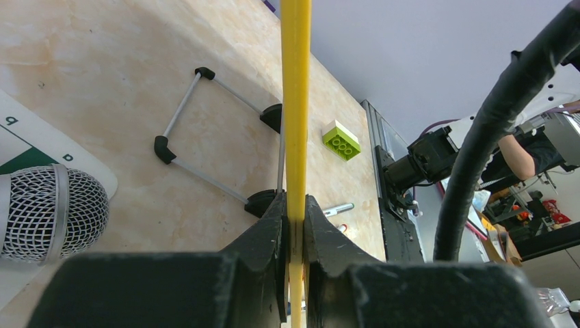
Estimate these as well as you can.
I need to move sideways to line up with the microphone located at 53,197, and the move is 117 millimeters left.
